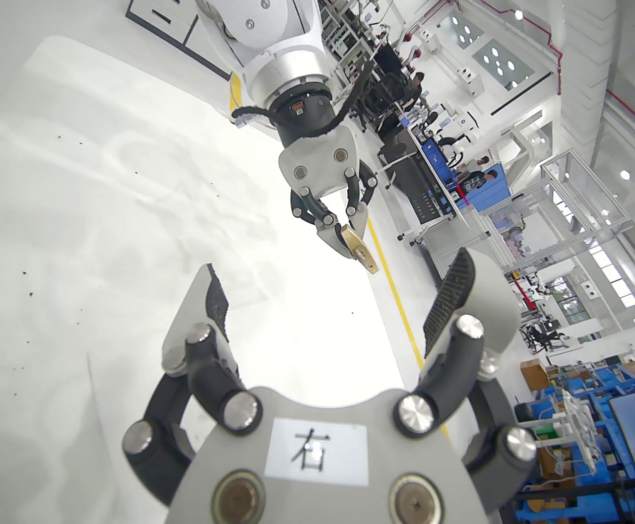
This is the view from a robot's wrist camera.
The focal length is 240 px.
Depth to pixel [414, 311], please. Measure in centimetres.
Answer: 234.3 centimetres
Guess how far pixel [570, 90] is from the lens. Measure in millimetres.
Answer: 4041 millimetres
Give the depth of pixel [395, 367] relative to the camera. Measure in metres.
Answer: 0.467 metres
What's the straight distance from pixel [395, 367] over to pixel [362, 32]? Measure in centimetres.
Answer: 652.3 centimetres
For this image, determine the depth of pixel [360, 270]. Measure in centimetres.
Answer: 54.5 centimetres
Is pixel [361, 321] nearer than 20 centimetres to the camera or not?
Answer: no
